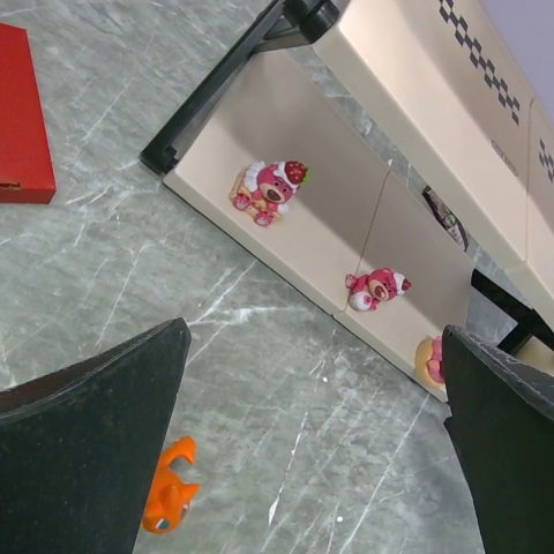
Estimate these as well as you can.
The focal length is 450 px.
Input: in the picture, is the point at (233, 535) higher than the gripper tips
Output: no
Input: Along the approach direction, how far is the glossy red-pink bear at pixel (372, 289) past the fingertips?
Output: 0.22m
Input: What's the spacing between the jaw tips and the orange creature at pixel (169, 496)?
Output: 0.22m
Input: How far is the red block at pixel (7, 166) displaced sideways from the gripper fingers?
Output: 0.22m left
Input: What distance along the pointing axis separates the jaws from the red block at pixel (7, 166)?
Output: 0.17m
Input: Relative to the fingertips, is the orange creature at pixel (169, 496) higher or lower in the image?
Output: lower
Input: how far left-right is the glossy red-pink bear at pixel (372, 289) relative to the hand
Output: 0.05m right
